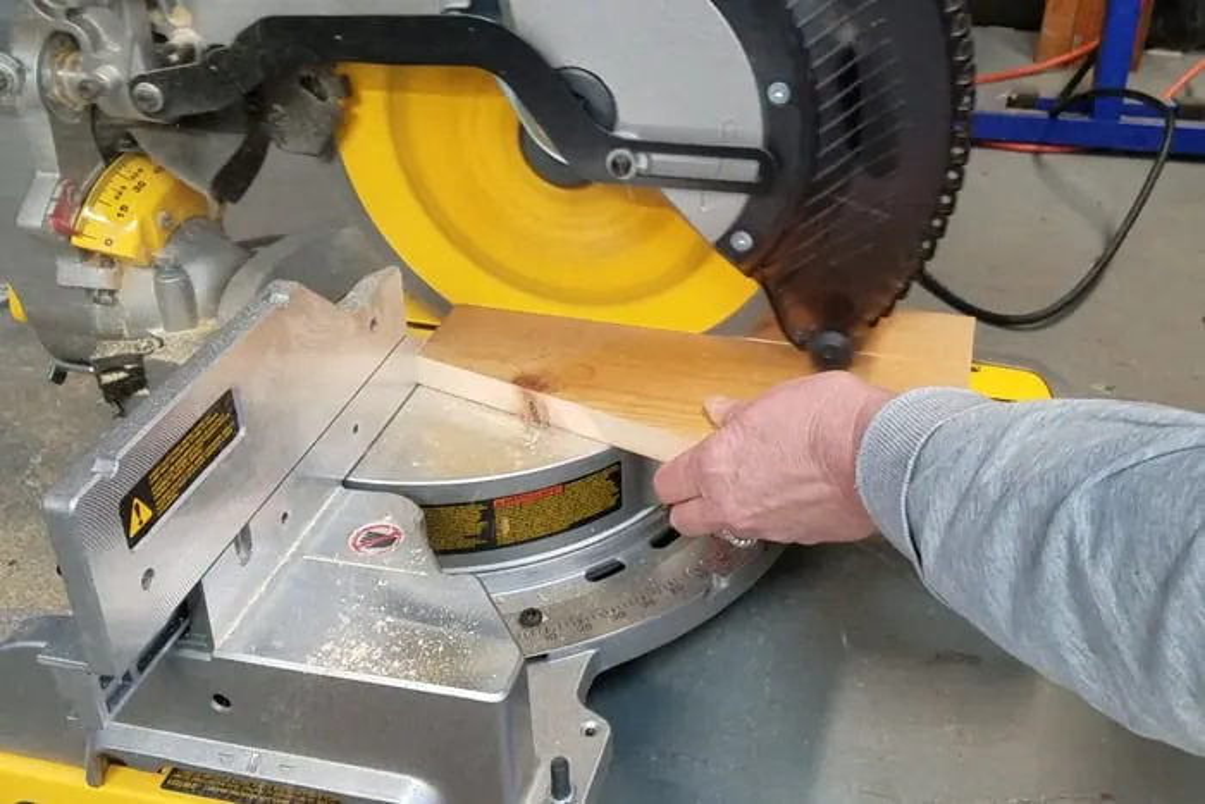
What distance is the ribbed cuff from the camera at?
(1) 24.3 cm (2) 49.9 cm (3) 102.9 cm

3

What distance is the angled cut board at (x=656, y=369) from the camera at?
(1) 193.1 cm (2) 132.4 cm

2

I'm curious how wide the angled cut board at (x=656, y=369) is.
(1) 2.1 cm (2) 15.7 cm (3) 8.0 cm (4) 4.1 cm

3

